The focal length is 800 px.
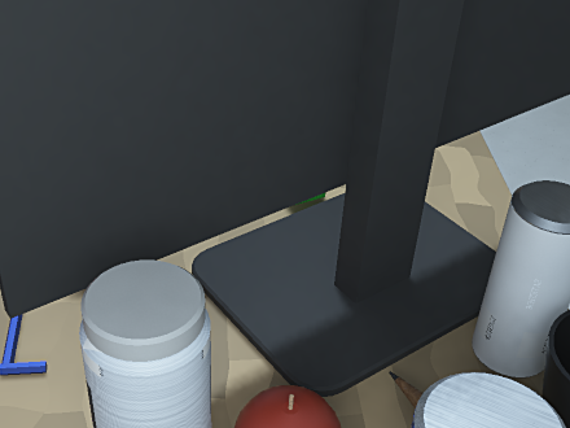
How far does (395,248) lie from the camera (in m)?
0.58

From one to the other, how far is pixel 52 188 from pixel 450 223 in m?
0.37

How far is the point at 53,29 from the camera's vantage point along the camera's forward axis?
360mm

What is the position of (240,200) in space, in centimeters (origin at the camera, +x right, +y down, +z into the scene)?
(-2.8, -0.8, 49.5)

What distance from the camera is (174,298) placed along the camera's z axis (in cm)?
38.6

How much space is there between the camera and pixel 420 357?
1.851ft

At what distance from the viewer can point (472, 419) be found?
384 mm

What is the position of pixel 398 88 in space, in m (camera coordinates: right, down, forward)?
(0.069, -0.076, 0.490)

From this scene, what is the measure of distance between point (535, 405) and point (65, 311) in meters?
0.34

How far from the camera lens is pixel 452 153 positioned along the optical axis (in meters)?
0.78

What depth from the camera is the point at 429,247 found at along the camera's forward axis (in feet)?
2.13

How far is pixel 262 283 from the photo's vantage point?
60.3 centimetres

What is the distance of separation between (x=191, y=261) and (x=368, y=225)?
0.528 feet

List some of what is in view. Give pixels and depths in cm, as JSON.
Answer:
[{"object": "jar", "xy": [149, 387], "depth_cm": 37.7}, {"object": "can", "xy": [534, 275], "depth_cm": 49.5}]
